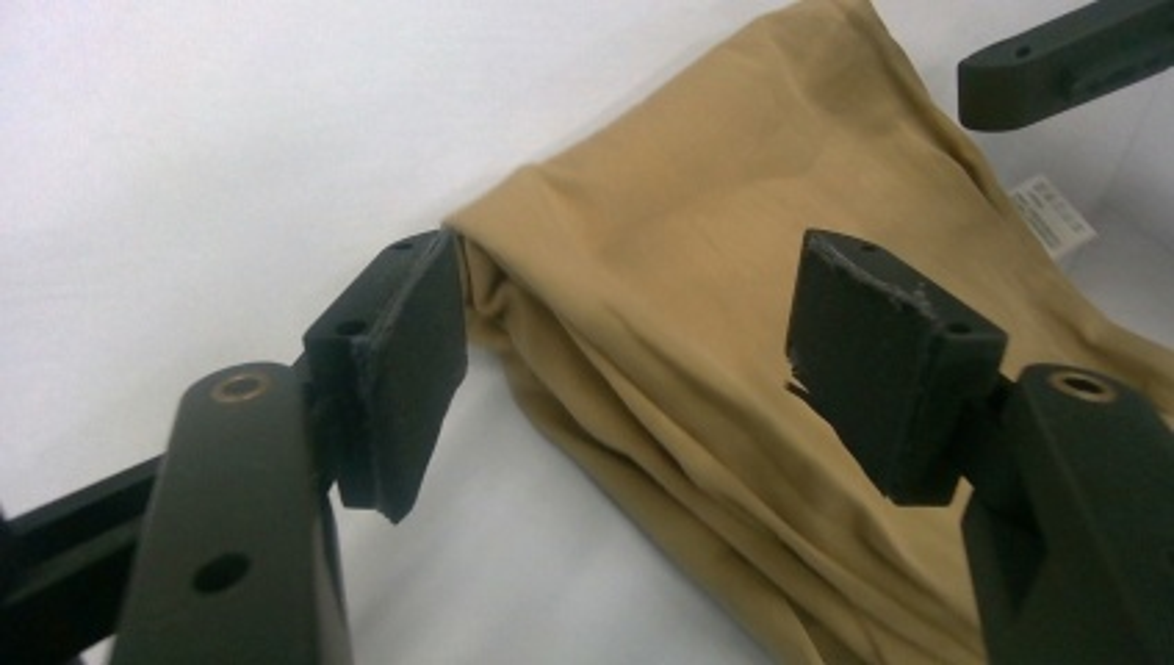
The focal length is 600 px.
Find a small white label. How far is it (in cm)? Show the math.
Pixel: (1053, 217)
Edge pixels: (1026, 182), (1076, 248)
Apparent span = sqrt((1076 - 1026)**2 + (248 - 182)**2) = 83 px
Real span ~ 2.7 cm
Distance = focal length * real span / apparent span = 600 * 2.7 / 83 = 19.5 cm
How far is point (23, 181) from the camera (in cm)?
14.7
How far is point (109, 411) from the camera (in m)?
0.130
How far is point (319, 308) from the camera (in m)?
0.150
